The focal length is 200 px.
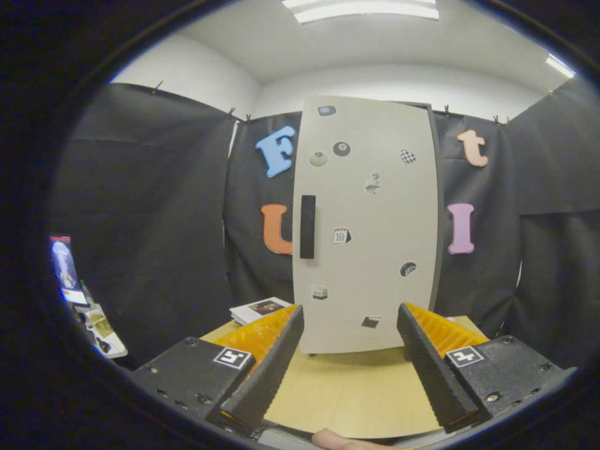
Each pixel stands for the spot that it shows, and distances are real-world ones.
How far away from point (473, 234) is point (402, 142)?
0.797 m

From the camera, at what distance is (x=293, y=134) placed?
46.02 inches

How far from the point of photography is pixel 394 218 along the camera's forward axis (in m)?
0.446

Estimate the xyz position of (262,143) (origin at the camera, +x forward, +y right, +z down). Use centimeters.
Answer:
(123.6, -26.7, -60.5)

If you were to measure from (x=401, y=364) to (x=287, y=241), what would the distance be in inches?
33.76

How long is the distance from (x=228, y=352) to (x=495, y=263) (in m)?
1.287

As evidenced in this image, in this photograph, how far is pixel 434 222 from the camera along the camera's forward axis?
433 mm

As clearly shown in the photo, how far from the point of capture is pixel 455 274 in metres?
0.829

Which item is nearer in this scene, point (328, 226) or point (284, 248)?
point (328, 226)

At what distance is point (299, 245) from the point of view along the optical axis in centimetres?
45.9

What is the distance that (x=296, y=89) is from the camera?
1.608 m

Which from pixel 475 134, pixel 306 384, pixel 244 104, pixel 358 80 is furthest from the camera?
pixel 244 104

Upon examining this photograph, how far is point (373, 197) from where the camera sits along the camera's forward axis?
0.451 metres

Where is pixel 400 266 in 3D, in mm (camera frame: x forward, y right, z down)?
(444, 242, 117)

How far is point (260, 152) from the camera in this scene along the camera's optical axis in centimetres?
124.2

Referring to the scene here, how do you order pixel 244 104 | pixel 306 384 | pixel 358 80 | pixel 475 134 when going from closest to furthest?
1. pixel 306 384
2. pixel 475 134
3. pixel 358 80
4. pixel 244 104

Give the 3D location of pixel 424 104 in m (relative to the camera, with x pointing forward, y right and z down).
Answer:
(0.439, 0.349, -0.443)

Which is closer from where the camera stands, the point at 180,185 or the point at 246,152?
the point at 180,185

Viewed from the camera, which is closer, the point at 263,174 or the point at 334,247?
the point at 334,247

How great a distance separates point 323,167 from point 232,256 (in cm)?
96.5

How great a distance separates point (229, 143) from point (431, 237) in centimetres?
130.9

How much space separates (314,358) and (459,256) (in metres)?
0.909

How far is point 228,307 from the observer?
3.819 ft
